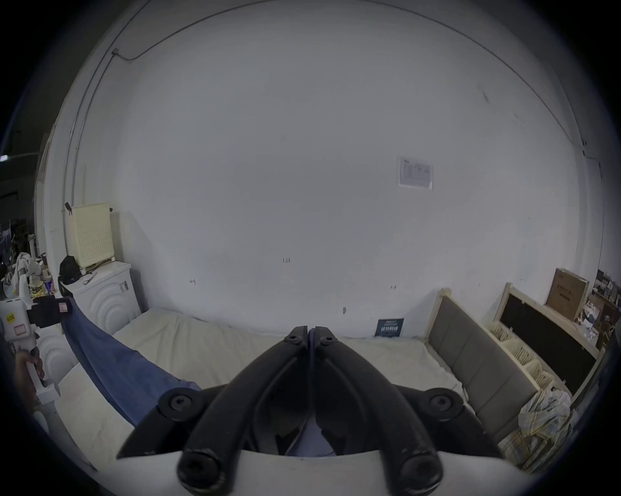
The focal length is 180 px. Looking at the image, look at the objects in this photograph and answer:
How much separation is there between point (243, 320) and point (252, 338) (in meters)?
0.153

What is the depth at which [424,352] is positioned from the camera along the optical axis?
2.582ft

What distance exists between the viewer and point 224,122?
31.76 inches

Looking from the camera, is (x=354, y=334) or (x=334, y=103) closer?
(x=334, y=103)

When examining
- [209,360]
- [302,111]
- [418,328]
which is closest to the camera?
[209,360]

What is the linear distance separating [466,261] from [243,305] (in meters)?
1.446

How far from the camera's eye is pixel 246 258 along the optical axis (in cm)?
97.6

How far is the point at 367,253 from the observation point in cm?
93.8

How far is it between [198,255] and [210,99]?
97.6 centimetres

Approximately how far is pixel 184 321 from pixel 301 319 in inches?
31.07

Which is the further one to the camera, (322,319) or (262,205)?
(322,319)

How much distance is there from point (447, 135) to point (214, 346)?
1803mm

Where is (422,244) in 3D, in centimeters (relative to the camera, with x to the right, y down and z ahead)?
(62.9, -2.1, 90.7)

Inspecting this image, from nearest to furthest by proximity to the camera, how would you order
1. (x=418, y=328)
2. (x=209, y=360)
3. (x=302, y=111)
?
(x=209, y=360) < (x=302, y=111) < (x=418, y=328)

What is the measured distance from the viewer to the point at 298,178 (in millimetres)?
871

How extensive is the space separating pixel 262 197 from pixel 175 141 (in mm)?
747

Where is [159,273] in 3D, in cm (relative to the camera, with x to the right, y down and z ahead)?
(-111.7, 19.0, 105.4)

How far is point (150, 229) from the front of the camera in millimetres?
982

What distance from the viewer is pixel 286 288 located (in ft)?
3.285

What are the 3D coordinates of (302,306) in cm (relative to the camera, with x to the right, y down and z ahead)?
(-4.3, 33.5, 102.0)

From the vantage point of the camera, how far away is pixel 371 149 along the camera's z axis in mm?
819

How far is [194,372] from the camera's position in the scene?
61.8cm

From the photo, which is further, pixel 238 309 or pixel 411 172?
pixel 238 309
